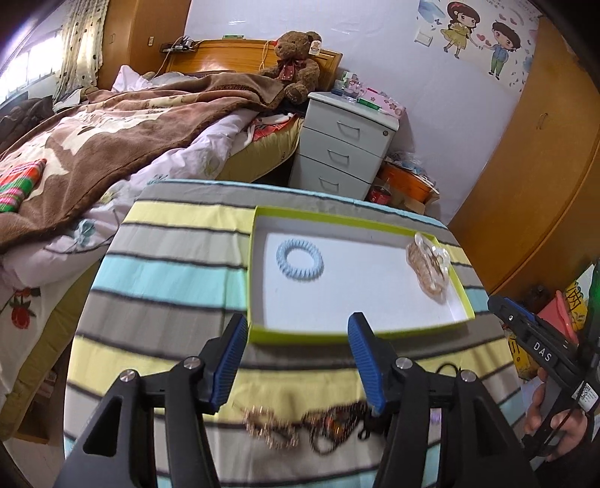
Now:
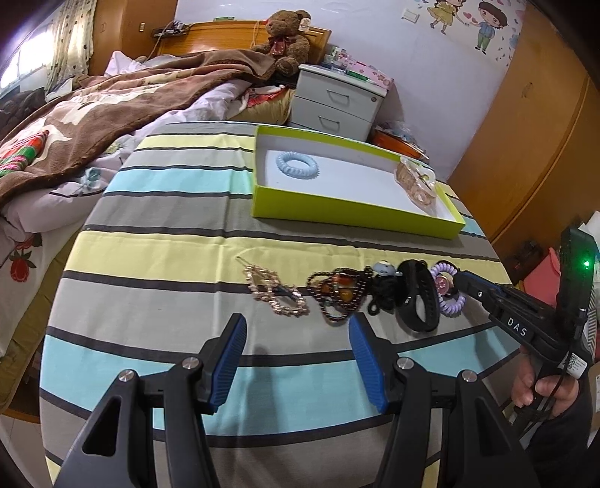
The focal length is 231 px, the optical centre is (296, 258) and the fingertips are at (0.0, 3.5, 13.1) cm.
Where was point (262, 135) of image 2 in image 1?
[261, 217]
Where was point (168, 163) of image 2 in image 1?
[158, 251]
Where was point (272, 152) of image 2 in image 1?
[272, 237]
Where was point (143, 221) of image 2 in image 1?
[136, 339]
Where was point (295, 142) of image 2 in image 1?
[298, 224]
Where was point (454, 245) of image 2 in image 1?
[460, 335]
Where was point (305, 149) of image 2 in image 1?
[309, 230]
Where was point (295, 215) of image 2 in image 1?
[293, 343]
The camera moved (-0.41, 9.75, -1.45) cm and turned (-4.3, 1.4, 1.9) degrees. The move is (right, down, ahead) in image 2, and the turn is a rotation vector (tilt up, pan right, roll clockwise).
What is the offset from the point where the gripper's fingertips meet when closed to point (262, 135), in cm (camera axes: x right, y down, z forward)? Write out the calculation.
Same point in image 1: (261, 217)
Lens distortion: too large to triangulate
Estimated depth: about 27.6 cm
Right of the camera: about -4.6 cm
Down from the camera: about -16.4 cm
From the fingertips = (right, down, depth) - fingertips = (-4.6, -16.4, 27.6) - (0.0, 3.5, 13.1) = (-4.6, -19.9, 14.5) cm
Between the fingers? no
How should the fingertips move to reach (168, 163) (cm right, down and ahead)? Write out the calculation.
Same point in image 1: (158, 251)
Lens distortion: too large to triangulate
Estimated depth: about 23.3 cm
Right of the camera: about -15.6 cm
Down from the camera: about -11.6 cm
From the fingertips = (right, down, depth) - fingertips = (-15.6, -11.6, 23.3) - (0.0, 3.5, 13.1) = (-15.6, -15.1, 10.2) cm
Between the fingers? no
